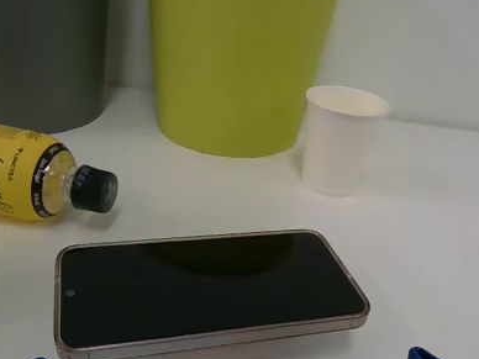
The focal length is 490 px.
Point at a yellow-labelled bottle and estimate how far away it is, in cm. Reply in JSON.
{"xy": [9, 181], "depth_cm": 32.1}
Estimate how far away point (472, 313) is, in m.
0.323
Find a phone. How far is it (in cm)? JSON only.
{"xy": [210, 290], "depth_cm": 25.8}
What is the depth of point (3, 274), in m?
0.307
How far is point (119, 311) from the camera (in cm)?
23.7
